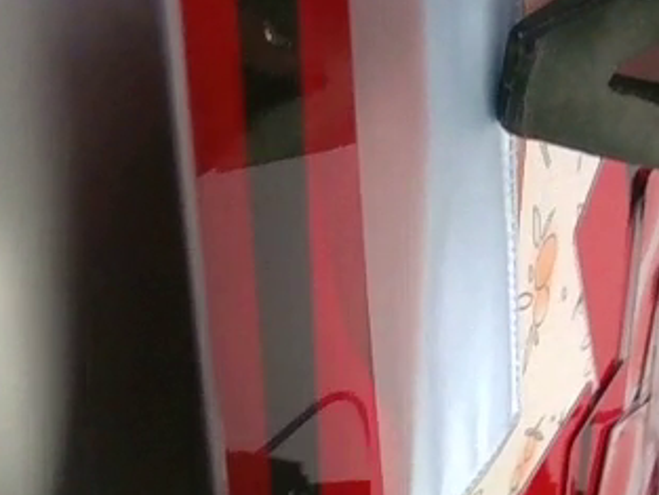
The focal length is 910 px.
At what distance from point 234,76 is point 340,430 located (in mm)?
37

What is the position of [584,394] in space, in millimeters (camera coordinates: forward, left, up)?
(247, -69, -40)

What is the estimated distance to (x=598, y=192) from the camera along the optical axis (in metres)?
0.21

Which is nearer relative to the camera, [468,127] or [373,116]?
[373,116]

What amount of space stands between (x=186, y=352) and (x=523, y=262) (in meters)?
0.11

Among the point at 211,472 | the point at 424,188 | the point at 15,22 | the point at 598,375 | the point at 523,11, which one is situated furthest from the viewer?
the point at 598,375

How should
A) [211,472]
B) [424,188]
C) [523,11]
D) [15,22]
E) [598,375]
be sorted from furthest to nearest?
1. [598,375]
2. [523,11]
3. [424,188]
4. [211,472]
5. [15,22]

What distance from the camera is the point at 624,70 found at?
128 millimetres

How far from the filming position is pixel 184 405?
0.08 m

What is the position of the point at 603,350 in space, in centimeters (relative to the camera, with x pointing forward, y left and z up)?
(25.5, -7.6, -2.9)

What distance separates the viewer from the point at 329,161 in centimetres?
8.0

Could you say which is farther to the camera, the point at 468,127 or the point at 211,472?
the point at 468,127

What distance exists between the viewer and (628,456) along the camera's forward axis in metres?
0.31

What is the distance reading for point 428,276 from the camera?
4.98 inches

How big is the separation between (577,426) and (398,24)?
16.9cm

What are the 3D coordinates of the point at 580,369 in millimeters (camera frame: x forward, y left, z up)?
(234, -64, -32)

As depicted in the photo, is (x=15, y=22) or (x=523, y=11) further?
(x=523, y=11)

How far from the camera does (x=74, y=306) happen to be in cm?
6.6

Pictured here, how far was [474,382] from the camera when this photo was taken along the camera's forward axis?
0.508 feet

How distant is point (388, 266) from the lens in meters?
0.12

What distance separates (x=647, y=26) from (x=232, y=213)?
0.07m
